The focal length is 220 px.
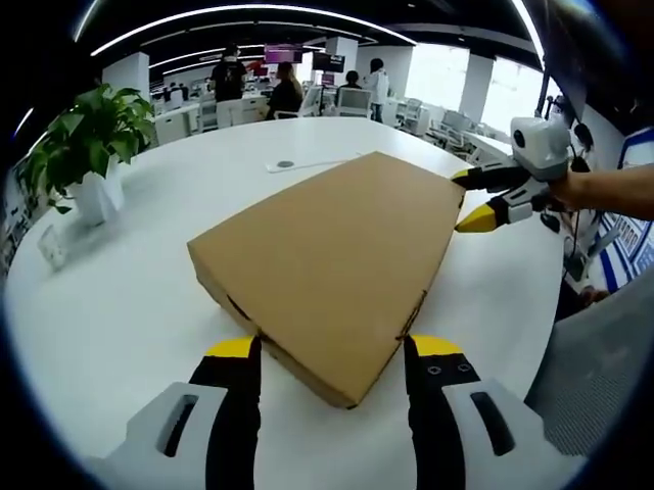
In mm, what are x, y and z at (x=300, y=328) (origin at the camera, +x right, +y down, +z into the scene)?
(-16, 42, 98)

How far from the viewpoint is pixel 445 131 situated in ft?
10.78

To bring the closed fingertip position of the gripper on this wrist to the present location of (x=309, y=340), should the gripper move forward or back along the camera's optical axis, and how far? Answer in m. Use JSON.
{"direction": "back", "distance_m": 0.030}

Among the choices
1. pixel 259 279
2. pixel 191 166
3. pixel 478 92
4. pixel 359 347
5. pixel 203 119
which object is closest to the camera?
pixel 359 347

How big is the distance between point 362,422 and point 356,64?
7458 mm

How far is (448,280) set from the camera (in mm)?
252

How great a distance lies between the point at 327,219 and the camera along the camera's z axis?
16.1 centimetres

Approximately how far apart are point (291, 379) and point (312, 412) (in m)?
0.04

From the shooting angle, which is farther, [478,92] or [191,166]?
[478,92]

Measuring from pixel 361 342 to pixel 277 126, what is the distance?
0.89 meters

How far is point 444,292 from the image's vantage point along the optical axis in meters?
0.24

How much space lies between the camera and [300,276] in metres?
0.12

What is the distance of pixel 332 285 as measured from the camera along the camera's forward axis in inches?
4.68

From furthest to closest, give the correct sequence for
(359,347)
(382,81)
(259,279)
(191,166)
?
(382,81) > (191,166) > (259,279) > (359,347)

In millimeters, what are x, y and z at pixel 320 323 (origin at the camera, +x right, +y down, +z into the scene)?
(-7, 40, 101)

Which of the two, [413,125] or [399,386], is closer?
[399,386]

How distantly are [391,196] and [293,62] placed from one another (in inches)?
136.64

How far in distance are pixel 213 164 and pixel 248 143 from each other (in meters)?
0.17

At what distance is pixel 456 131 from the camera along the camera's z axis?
3168 mm

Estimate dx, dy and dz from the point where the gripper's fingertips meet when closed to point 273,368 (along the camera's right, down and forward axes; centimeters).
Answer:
(-5.1, 6.0, 3.6)

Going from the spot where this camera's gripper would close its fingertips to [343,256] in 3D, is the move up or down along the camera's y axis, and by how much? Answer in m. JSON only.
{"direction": "up", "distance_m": 0.041}

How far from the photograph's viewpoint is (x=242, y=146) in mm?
561

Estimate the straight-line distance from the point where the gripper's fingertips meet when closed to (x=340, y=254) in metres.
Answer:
0.04

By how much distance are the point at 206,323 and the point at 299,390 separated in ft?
0.38

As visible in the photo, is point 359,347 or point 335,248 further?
point 335,248

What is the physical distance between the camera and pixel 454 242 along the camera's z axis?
1.019 ft

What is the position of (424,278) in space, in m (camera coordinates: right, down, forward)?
(0.058, 0.023, 0.128)
